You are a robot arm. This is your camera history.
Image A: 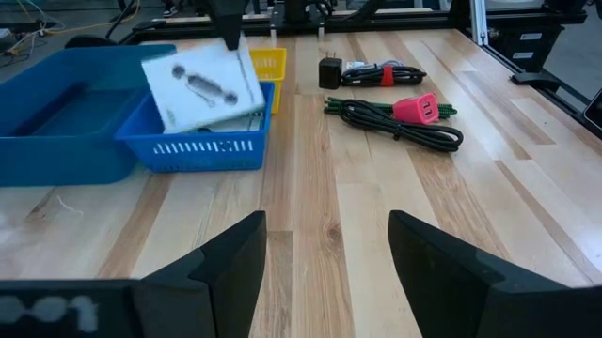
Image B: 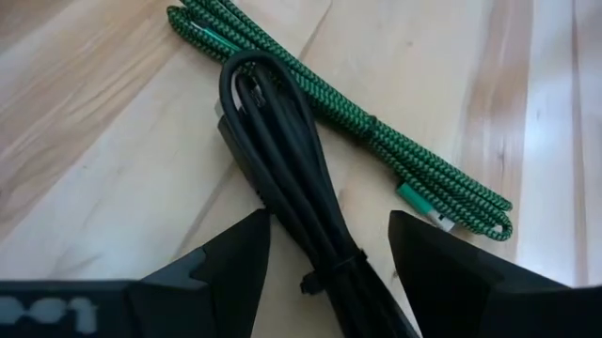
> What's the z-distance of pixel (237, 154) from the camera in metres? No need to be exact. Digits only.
0.10
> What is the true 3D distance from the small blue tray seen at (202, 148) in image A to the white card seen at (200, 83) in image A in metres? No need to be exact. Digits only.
0.07
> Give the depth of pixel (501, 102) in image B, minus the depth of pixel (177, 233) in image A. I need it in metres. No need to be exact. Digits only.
-0.12
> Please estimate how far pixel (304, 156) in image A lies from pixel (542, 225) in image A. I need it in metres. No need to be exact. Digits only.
0.24
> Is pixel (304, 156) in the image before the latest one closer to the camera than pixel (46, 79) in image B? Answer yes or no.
no
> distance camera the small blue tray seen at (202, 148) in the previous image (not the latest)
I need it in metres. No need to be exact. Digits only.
0.31
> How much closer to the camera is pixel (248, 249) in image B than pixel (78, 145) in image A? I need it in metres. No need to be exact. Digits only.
0.21
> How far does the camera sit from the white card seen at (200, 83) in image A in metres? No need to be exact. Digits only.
0.33
